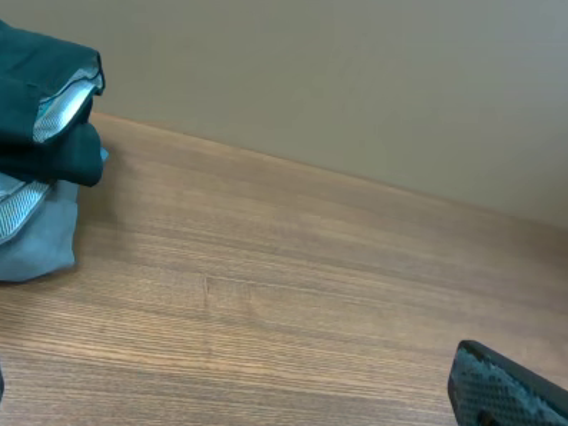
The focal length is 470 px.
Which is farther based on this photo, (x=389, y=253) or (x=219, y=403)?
(x=389, y=253)

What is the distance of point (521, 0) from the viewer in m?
0.594

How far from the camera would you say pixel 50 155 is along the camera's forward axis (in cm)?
29.8

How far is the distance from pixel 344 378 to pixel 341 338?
0.042 meters

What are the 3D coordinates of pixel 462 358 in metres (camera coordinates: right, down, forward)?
(0.035, 0.029, 0.097)

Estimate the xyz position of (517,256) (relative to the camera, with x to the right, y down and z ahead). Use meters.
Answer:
(0.315, 0.059, 0.672)

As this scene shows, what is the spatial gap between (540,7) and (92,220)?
0.590 metres

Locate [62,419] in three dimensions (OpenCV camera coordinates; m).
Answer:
(-0.121, 0.113, 0.243)

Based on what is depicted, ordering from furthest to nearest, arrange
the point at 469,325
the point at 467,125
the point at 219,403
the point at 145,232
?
the point at 467,125
the point at 469,325
the point at 145,232
the point at 219,403

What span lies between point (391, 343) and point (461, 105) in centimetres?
39.3

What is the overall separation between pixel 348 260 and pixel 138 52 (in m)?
0.343

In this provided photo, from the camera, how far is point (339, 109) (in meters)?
0.631

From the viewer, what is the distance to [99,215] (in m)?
0.399

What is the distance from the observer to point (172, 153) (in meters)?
0.545

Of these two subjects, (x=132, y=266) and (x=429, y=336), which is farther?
(x=429, y=336)

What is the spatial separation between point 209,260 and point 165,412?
0.155 meters

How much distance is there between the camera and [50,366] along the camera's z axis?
265mm

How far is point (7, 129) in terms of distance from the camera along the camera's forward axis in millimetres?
262

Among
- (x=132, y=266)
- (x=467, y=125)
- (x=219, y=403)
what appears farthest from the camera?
(x=467, y=125)

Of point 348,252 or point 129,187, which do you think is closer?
point 129,187

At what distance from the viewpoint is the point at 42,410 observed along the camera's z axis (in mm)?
242

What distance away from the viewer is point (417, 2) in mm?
568

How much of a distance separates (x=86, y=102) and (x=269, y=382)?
26.0 cm
